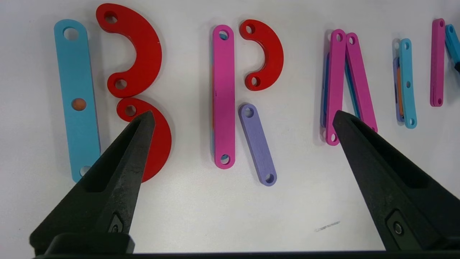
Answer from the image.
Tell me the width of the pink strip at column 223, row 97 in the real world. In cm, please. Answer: 2 cm
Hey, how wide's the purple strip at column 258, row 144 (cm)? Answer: 2 cm
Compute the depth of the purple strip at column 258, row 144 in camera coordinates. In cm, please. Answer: 23 cm
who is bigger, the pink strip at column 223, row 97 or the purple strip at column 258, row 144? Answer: the pink strip
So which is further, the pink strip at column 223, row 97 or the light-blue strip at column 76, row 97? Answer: the pink strip
